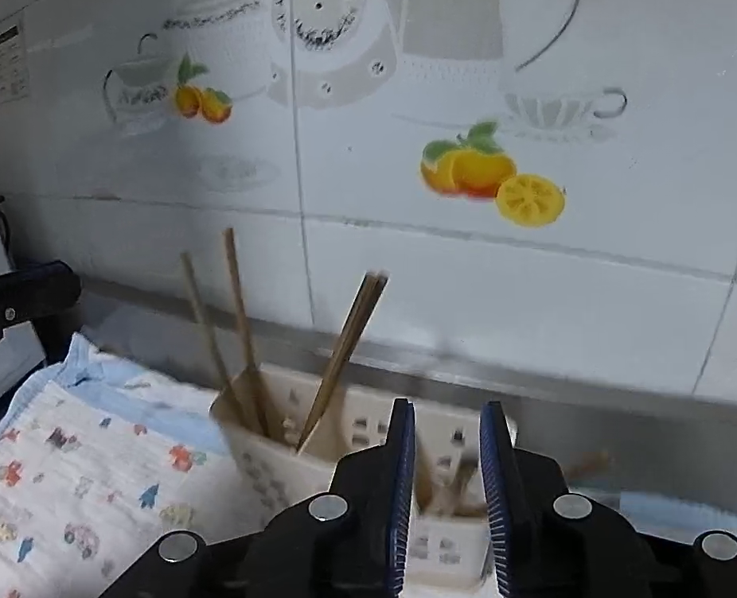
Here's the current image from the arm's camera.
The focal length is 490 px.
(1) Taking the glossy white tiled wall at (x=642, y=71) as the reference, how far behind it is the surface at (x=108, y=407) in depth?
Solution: 283mm.
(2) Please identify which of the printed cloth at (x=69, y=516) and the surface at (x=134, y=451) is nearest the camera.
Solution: The printed cloth at (x=69, y=516).
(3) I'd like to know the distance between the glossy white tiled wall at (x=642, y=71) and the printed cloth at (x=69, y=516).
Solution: 600mm.
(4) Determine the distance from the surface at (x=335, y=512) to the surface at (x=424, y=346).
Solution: 330mm.
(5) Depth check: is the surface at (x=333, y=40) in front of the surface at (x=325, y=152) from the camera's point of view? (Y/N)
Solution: Y.
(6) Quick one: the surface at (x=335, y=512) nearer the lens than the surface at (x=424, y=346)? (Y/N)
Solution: Y.
